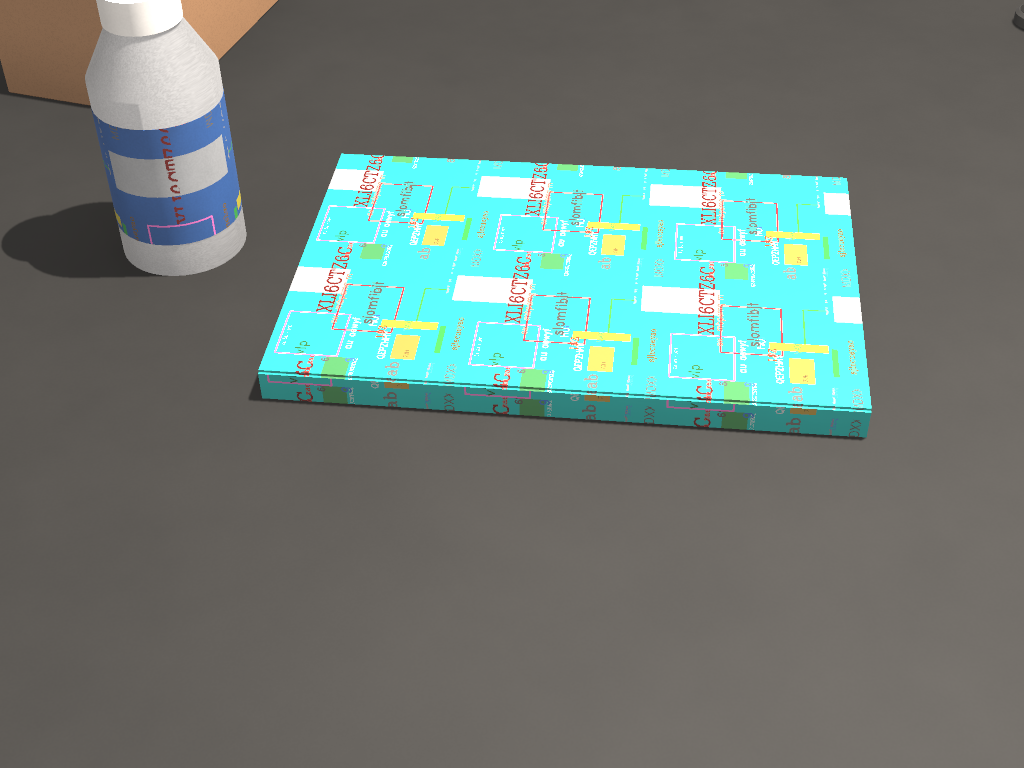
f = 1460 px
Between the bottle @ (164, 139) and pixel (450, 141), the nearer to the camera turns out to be the bottle @ (164, 139).
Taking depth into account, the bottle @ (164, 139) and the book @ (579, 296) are 0.167 m apart.
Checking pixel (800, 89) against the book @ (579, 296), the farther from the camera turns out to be pixel (800, 89).
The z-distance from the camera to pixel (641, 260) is 0.571 m.
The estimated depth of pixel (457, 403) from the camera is 0.522 m.
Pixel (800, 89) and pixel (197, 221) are 0.297 m apart.
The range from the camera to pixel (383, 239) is 0.585 m.
